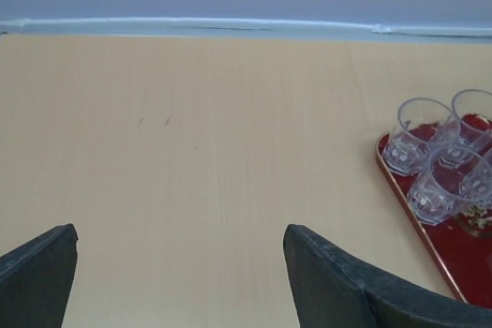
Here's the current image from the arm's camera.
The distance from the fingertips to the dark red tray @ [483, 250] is 0.421 m.
